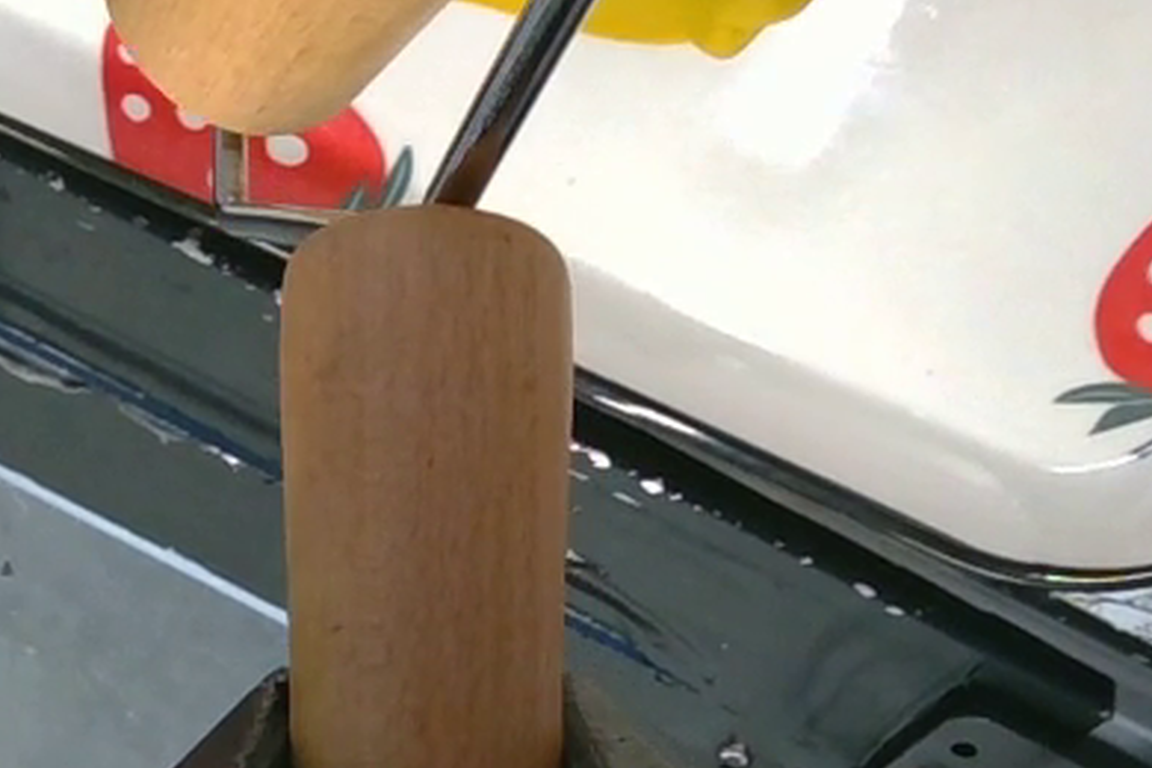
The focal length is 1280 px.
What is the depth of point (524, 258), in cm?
12.1
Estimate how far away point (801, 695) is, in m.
0.343
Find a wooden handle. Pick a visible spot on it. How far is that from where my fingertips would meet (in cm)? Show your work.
Where the fingertips would meet: at (427, 690), depth ≈ 14.9 cm
Wooden handle: at (426, 288), depth ≈ 11.7 cm
Ahead = object depth − fingertip depth = 11.7 − 14.9 = -3.2 cm
Right of the fingertips ≈ 0.0 cm
Down from the fingertips ≈ -4.1 cm
Straight-line distance = √(ahead² + right² + down²) = √((-3.2)² + 0.0² + (-4.1)²) = 5.2 cm
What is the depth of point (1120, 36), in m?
0.204
